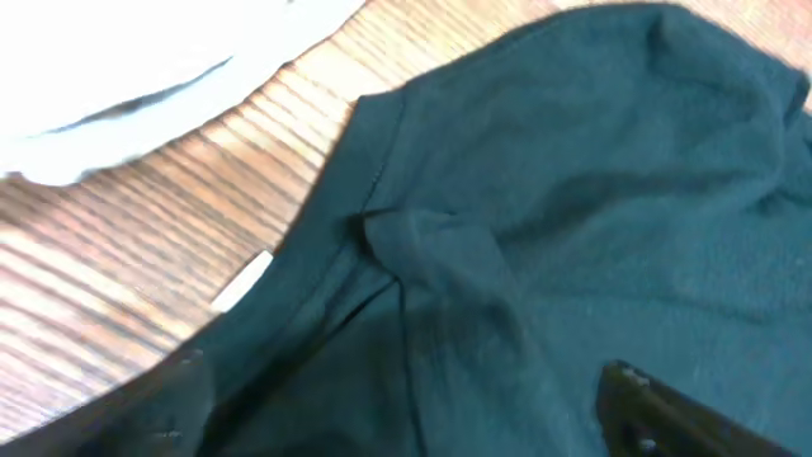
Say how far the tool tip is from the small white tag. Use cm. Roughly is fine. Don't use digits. Eight centimetres
